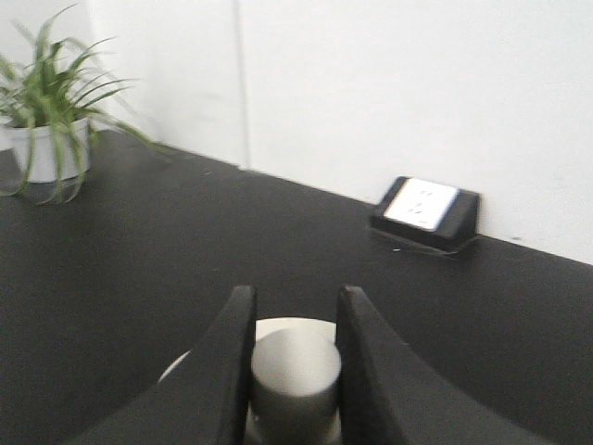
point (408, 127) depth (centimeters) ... 76.6
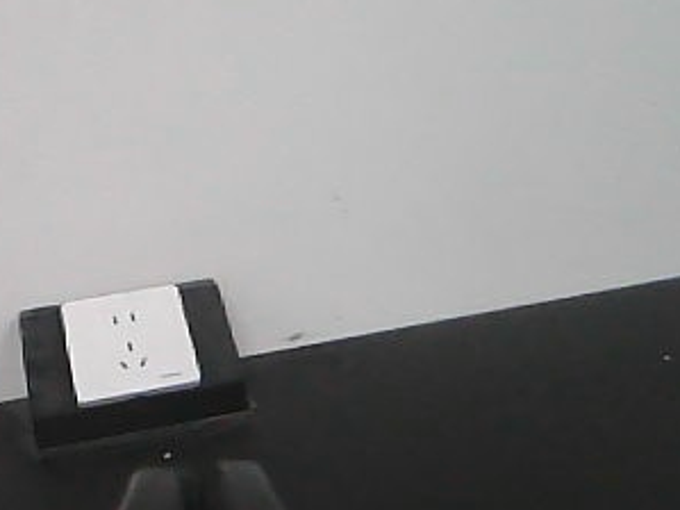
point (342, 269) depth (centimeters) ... 84.6
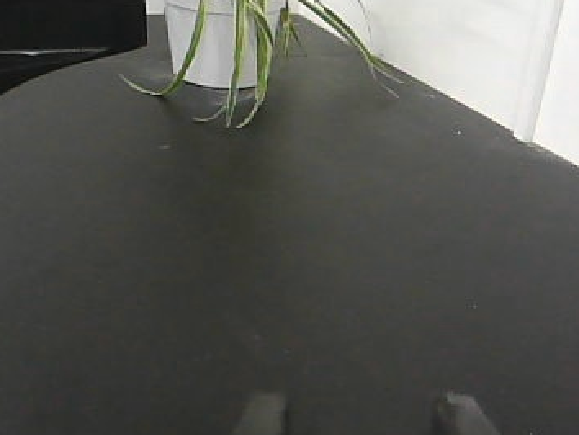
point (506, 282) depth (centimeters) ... 73.8
